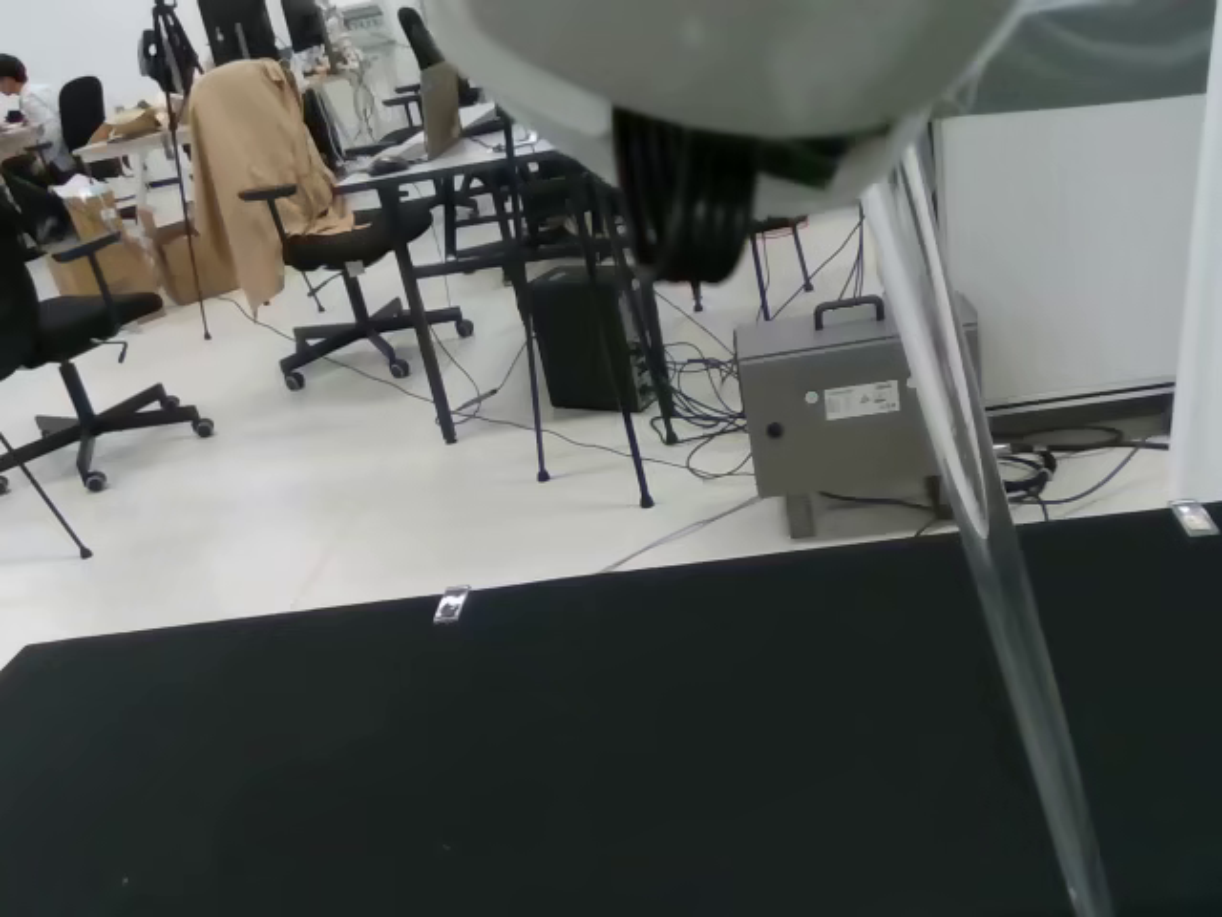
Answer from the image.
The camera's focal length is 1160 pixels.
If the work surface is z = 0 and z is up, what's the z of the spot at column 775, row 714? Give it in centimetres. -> It's 0.0 cm up.
